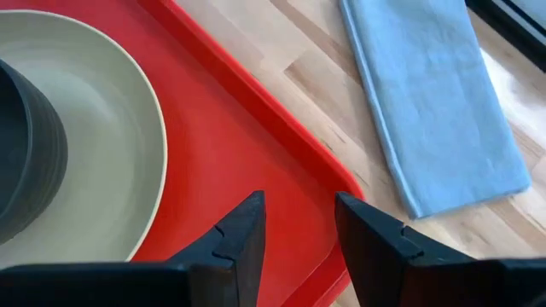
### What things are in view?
A red tray, a pale round plate, a dark cup or bowl, a blue cloth, a wooden surface, a dark object in the top right corner and the black gripper fingers are in view.

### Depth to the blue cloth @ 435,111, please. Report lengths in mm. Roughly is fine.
252mm

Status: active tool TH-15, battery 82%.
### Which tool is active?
The active tool is TH-15.

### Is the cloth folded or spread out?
Folded

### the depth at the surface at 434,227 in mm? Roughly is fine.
244mm

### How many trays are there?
There is one tray.

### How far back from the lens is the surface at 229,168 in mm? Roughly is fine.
247mm

